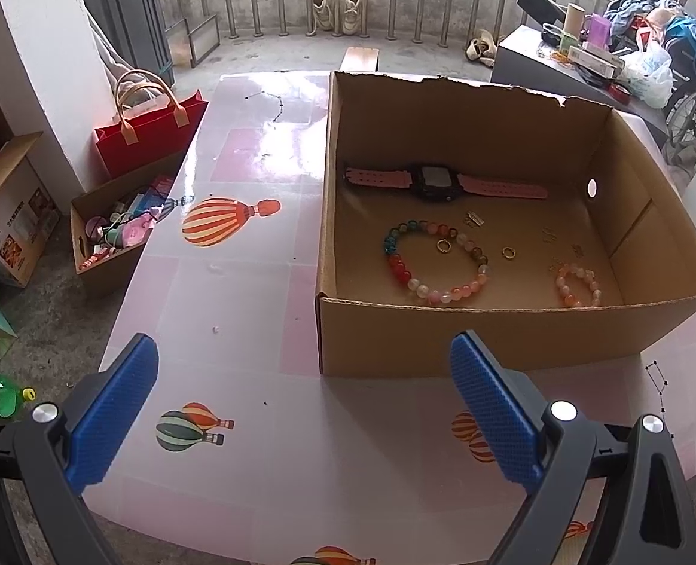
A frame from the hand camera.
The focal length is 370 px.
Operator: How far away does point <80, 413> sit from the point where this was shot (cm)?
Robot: 6.4
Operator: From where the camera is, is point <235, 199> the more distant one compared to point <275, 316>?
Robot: Yes.
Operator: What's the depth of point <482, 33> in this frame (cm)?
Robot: 153.2
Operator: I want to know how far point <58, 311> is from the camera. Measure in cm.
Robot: 73.6
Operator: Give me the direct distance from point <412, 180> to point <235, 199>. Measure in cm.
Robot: 17.3
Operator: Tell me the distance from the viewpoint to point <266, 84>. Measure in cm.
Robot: 44.5
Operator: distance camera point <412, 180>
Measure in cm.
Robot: 33.9
